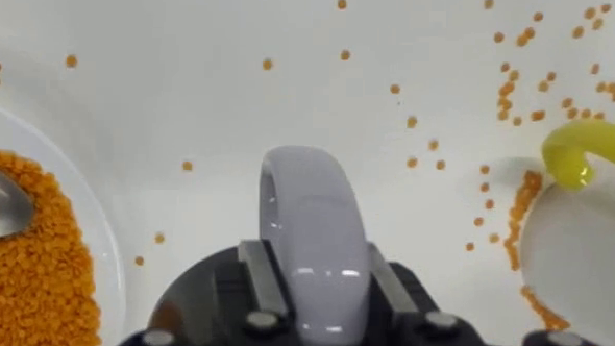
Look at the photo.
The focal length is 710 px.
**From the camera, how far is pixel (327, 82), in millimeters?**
325 mm

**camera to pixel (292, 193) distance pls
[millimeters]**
160 mm

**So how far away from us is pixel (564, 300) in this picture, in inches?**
13.4 in

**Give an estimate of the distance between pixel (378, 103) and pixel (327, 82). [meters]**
0.026 m

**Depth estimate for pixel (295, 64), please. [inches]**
12.6 in

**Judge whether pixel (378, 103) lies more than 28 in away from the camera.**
no

